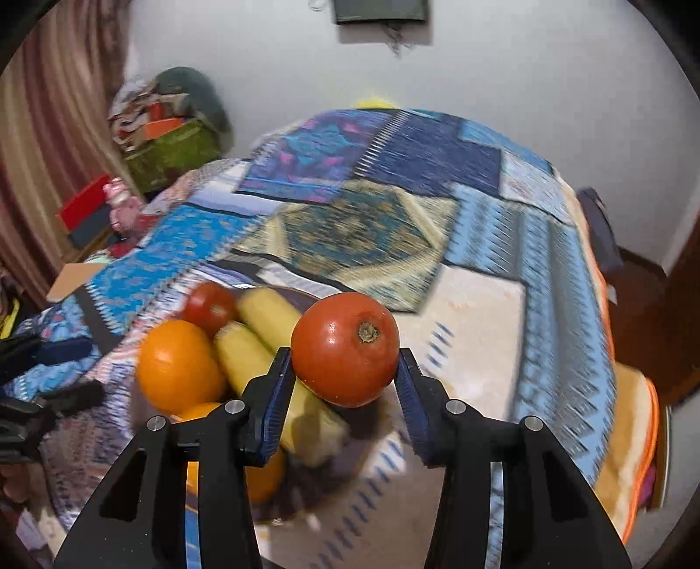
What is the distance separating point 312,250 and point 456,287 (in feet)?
0.515

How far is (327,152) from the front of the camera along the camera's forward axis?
1.359 ft

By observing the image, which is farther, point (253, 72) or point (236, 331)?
point (253, 72)

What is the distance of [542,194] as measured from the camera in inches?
11.90

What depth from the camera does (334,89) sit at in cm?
102.3

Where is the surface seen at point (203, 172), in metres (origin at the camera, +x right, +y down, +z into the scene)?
(-0.497, -0.423, 0.807)

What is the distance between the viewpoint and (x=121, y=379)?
0.182 metres

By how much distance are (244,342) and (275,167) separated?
36.0 centimetres

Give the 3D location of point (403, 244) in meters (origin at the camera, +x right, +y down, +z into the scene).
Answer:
(0.067, -0.051, 0.288)

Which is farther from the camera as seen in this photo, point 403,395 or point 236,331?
point 236,331

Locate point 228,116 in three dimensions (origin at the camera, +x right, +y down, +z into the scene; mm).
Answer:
(-670, -1022, 1240)

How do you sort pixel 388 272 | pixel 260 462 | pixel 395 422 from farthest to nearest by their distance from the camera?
pixel 388 272 → pixel 395 422 → pixel 260 462

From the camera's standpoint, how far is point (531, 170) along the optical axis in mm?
338

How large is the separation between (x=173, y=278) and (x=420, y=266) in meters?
0.275

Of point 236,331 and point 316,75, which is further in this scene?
point 316,75

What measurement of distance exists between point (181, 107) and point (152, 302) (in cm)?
145.3

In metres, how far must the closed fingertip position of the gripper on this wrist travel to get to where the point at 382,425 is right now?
0.069

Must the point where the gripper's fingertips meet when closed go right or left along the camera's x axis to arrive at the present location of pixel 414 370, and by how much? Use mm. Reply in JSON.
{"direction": "right", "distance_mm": 26}

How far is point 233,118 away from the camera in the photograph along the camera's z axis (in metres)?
1.248

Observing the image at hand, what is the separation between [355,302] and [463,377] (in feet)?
0.385

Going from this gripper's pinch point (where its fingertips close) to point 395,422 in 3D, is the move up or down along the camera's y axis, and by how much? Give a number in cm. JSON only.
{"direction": "down", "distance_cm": 5.2}

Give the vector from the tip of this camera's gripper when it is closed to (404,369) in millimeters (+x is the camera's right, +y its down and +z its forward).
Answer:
(23, -6, -28)

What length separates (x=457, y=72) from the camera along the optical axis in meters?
0.785

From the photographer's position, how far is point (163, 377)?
0.130m

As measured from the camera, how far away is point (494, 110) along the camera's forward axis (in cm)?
85.2

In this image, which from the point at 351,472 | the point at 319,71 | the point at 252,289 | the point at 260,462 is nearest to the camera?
the point at 260,462

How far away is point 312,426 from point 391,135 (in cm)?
44.7
